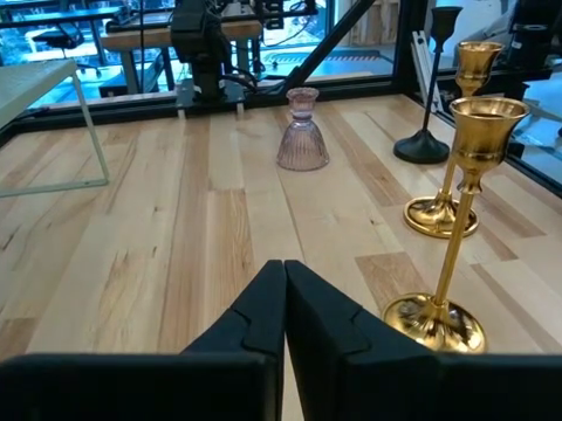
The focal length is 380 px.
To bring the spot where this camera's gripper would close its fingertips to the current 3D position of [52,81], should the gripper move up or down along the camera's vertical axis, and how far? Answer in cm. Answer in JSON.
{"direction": "up", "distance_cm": 14.6}

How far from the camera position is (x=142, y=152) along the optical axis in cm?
57.2

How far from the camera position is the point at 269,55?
3474 mm

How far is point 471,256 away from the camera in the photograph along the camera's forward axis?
1.143 feet

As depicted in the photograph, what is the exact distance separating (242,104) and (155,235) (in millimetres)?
395

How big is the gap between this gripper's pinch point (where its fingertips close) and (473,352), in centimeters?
20.6

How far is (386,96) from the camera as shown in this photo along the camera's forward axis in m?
0.749

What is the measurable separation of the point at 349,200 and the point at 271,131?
9.35 inches

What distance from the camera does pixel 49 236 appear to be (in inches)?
15.41

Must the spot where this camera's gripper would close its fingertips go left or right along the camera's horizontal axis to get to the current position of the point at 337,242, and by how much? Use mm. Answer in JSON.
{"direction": "right", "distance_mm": 53}

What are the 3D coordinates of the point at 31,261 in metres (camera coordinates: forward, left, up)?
(0.357, 0.250, -0.051)

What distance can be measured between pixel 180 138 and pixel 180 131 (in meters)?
0.032

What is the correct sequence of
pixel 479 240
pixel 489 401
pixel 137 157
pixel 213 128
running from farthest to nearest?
1. pixel 213 128
2. pixel 137 157
3. pixel 479 240
4. pixel 489 401

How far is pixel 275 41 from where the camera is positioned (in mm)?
3379

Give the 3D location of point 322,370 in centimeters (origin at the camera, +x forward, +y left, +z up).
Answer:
(6.9, -0.7, -2.9)

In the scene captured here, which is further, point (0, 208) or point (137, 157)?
point (137, 157)

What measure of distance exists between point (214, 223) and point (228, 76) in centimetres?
40.1

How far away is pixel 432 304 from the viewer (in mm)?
268

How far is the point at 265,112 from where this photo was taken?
0.697 m

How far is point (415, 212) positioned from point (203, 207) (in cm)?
22.7

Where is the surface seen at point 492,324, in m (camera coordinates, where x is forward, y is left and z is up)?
(0.287, -0.154, -0.084)

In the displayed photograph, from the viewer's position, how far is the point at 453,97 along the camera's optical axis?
774mm

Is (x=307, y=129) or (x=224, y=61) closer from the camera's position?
(x=307, y=129)

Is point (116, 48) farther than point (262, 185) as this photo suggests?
Yes

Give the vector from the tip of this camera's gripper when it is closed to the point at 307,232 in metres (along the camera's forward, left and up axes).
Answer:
(0.275, -0.024, -0.002)

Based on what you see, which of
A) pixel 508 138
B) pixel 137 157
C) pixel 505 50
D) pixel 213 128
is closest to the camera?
pixel 508 138

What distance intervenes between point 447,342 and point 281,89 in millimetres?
571
